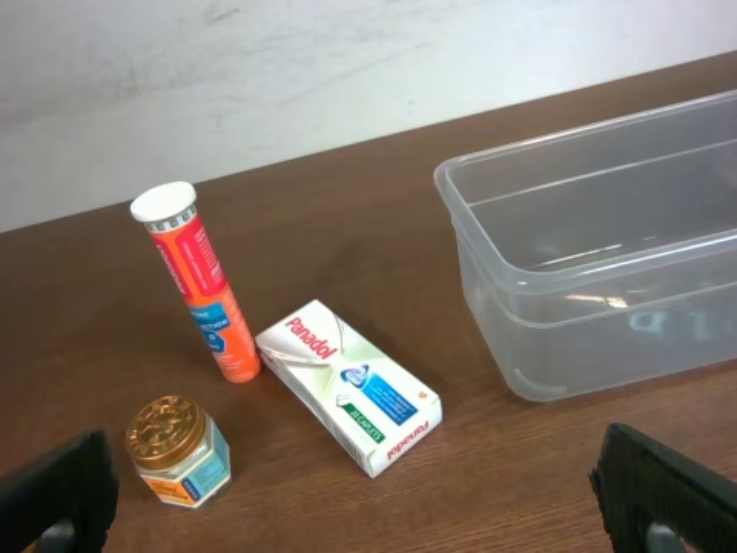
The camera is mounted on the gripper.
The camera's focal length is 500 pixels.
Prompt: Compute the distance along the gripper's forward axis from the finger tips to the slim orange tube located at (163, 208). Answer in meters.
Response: Still 0.174 m.

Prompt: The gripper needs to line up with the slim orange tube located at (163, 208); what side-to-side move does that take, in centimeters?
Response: Something like 10.1 cm left.

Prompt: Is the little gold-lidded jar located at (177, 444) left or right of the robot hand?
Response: Hmm, left.

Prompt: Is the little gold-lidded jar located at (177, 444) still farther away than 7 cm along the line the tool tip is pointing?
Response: yes

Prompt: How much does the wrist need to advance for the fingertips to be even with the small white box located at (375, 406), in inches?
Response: Approx. 5.5 in.

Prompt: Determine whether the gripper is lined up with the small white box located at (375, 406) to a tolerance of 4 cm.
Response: no

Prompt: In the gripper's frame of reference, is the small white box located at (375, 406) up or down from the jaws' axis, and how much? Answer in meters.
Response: Shift 0.107 m down.

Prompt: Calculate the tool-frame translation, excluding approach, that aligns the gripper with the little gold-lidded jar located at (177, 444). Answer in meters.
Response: Move 0.089 m left and 0.108 m down.

